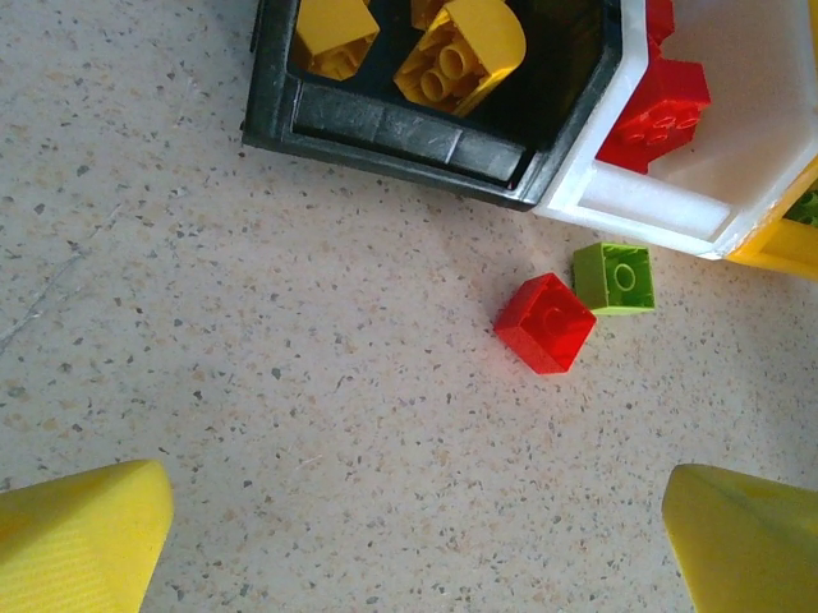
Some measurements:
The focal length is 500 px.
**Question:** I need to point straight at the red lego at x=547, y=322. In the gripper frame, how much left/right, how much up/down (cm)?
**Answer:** 5.6 cm right; 3.0 cm down

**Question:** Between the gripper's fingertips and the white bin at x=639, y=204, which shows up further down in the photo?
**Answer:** the gripper's fingertips

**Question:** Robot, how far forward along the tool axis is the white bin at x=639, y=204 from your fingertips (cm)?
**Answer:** 15.5 cm

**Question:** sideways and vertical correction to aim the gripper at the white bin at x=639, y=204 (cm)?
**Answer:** 10.0 cm right; 1.2 cm up

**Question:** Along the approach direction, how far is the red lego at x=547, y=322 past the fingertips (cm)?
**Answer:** 12.0 cm

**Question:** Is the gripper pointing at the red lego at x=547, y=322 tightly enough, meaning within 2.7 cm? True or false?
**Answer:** false

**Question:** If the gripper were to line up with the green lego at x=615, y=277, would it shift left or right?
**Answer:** right

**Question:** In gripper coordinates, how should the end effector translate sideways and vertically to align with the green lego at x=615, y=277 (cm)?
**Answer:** 9.3 cm right; 2.1 cm down

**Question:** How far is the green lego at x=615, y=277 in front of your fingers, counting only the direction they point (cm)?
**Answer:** 14.8 cm

